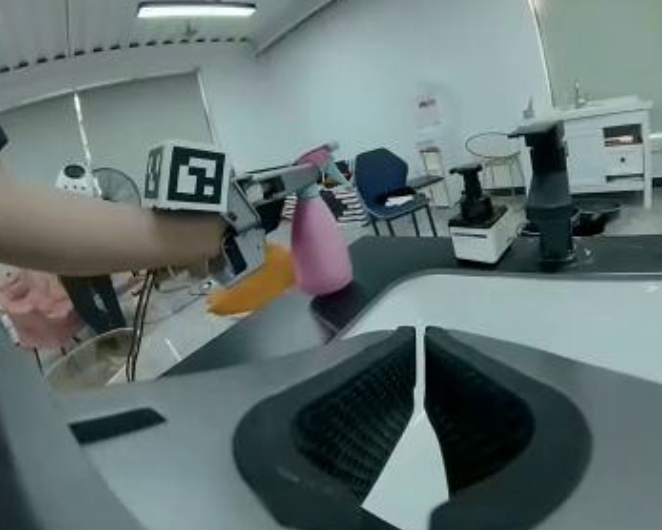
farther item, the spot at pixel column 260, row 155 vs the bottle @ column 317, row 243 = the spot at pixel column 260, row 155
real distance the spot at pixel column 601, row 122 to the spot at pixel column 596, row 246 = 194 cm
the spot at pixel column 489, row 164 ↔ the spot at pixel column 647, row 195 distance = 149 cm
